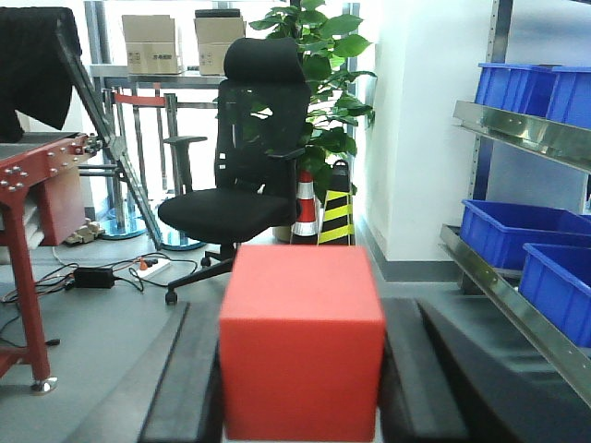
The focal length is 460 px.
Operator: Which is nearer to the camera, would you say: the magnetic block seen at column 302, row 337 or the spot at column 309, row 32?
Robot: The magnetic block seen at column 302, row 337.
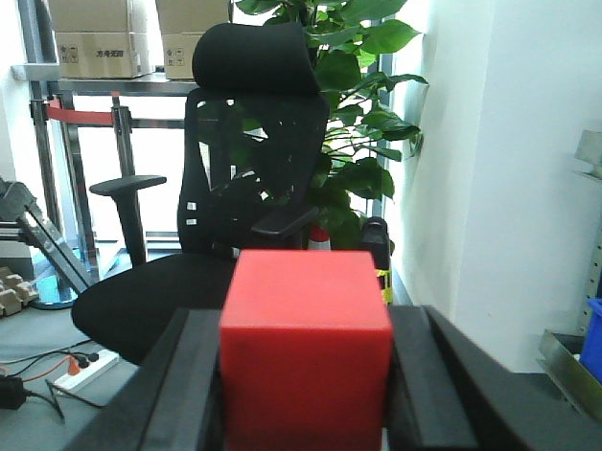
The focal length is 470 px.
Operator: Which is nearer to the camera, would you say: the blue bin seen at column 597, row 332 or the spot at column 26, row 326?
Robot: The blue bin seen at column 597, row 332.
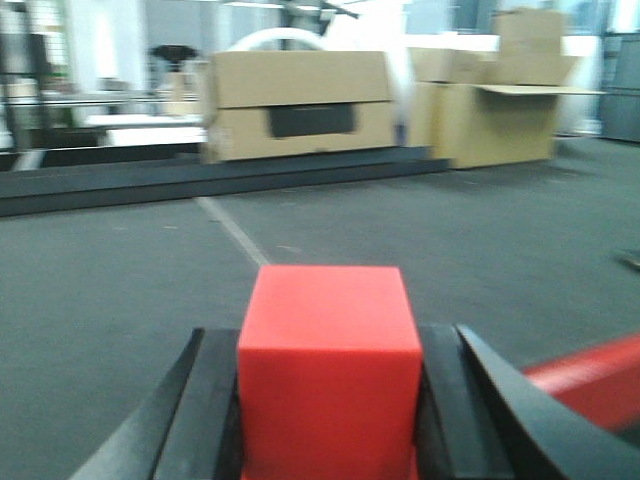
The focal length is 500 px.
Operator: Which is nearer to the camera, would you say: the open box seen at column 496, row 117 or the magnetic block seen at column 328, row 374?
Robot: The magnetic block.
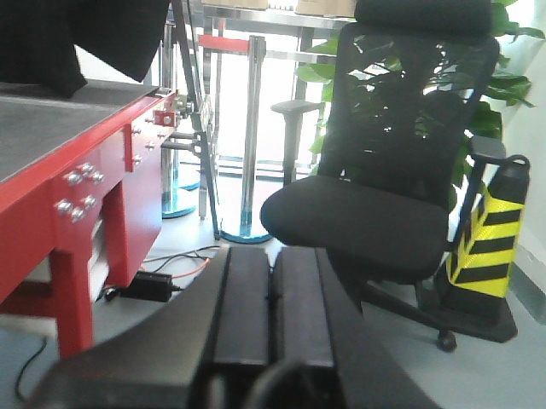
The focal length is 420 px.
Operator: Which is nearer to the camera, would you say: the spot at column 224, row 220 or the red table seen at column 77, row 179?
Robot: The red table seen at column 77, row 179.
